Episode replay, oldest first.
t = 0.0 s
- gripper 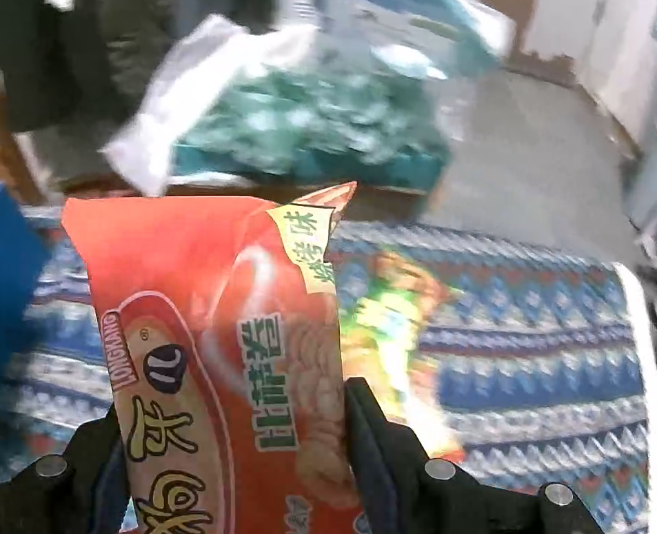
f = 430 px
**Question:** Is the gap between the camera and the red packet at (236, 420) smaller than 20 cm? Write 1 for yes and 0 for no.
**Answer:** 1

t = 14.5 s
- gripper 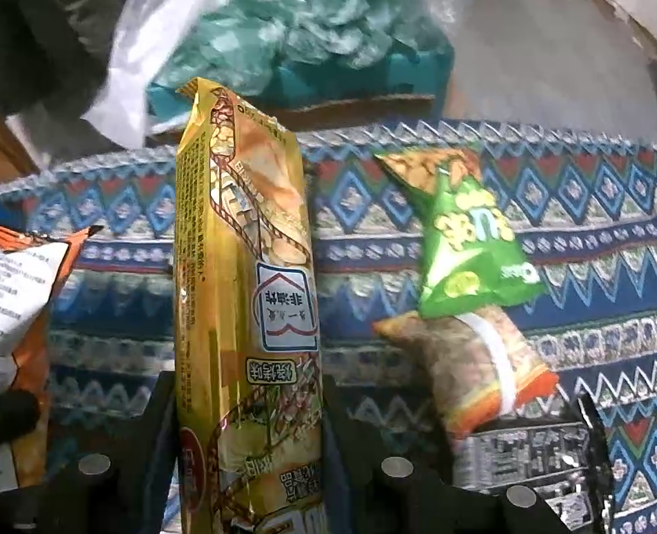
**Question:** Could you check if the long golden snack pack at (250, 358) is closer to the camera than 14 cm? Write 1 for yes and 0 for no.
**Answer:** 1

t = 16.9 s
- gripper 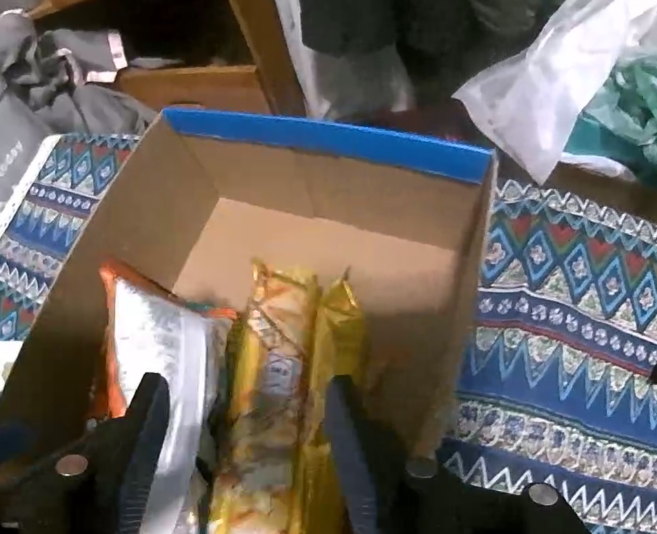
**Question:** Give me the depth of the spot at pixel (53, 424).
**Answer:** about 22.9 cm

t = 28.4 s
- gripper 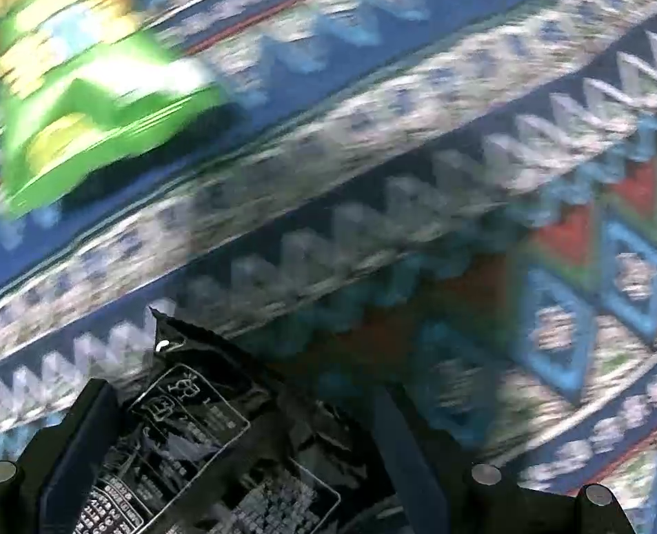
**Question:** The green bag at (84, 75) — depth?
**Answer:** about 10.6 cm

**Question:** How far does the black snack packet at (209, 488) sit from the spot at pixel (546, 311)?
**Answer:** about 11.0 cm

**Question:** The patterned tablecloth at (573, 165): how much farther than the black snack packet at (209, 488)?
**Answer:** about 3.3 cm

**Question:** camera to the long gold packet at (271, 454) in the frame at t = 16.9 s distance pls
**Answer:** about 20.0 cm

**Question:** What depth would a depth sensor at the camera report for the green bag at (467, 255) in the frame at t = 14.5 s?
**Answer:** about 24.4 cm

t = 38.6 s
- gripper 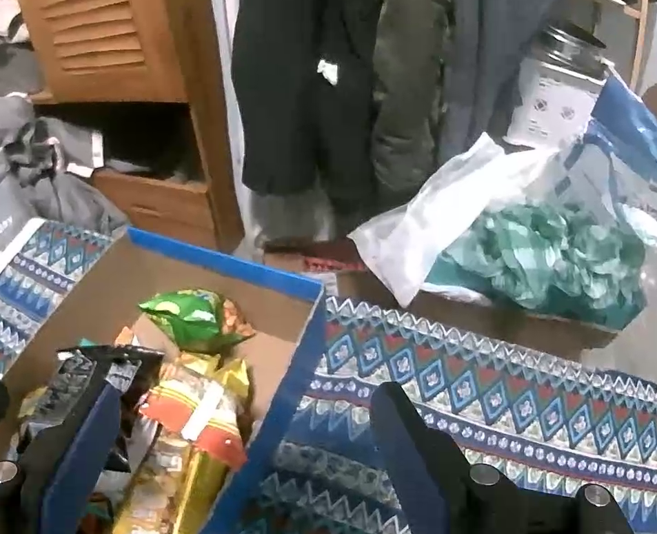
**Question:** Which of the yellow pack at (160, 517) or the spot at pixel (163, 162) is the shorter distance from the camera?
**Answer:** the yellow pack at (160, 517)

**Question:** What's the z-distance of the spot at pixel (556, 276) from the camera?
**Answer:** about 48.1 cm

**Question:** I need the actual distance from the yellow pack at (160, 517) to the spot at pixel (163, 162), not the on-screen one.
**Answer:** about 98.0 cm

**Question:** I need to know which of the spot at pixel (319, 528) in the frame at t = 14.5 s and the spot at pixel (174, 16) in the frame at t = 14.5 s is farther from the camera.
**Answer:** the spot at pixel (174, 16) in the frame at t = 14.5 s

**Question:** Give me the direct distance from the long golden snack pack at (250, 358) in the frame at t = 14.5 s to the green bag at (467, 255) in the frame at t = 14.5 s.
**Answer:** about 18.1 cm

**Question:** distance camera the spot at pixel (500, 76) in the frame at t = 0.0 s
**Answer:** about 145.7 cm

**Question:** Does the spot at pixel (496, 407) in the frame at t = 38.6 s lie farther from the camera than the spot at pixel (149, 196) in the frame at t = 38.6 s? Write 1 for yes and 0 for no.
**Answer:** 0

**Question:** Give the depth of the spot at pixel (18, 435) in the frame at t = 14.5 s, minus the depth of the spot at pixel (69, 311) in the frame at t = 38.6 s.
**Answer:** -23.5 cm

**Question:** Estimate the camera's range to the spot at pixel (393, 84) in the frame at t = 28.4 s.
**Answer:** about 13.7 cm

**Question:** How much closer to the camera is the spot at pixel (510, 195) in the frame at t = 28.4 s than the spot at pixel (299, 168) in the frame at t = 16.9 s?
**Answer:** 15.5 cm

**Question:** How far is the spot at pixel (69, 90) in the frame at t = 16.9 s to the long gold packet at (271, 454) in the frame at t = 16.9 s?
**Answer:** about 88.1 cm

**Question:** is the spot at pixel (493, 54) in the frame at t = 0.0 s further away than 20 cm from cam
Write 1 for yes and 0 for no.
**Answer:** 1

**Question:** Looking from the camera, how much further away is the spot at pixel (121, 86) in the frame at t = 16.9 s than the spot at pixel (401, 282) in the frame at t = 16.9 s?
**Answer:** about 48.0 cm

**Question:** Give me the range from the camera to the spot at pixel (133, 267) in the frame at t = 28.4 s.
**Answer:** about 14.0 cm

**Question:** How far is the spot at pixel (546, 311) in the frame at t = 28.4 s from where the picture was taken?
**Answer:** about 12.2 cm

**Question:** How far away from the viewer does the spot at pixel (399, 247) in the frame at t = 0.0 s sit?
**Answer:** about 39.4 cm

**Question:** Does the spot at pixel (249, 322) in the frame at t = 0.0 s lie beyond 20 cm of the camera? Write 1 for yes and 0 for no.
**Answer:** 0

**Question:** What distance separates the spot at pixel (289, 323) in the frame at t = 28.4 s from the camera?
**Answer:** about 13.2 cm

